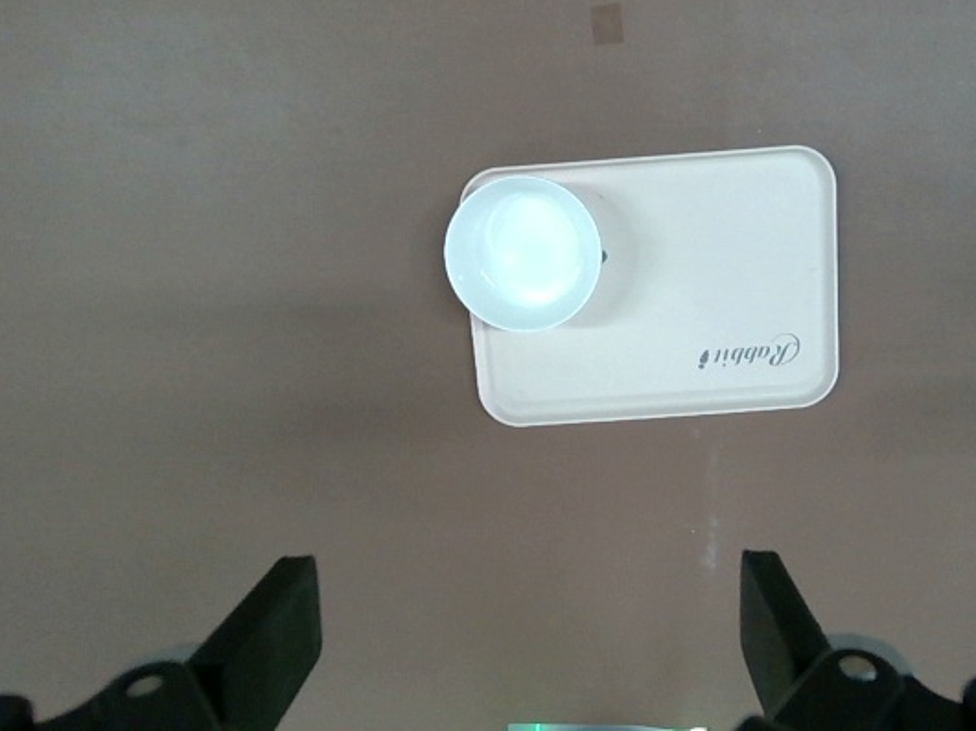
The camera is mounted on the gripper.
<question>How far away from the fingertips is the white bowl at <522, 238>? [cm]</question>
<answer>43 centimeters in a straight line.</answer>
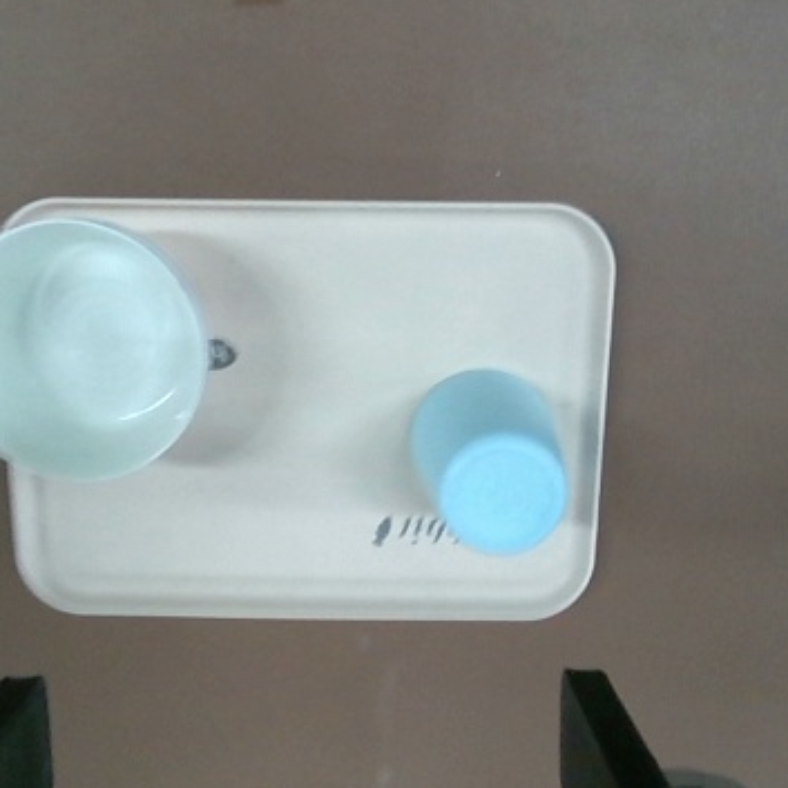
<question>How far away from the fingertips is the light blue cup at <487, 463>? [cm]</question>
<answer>21 centimeters in a straight line.</answer>
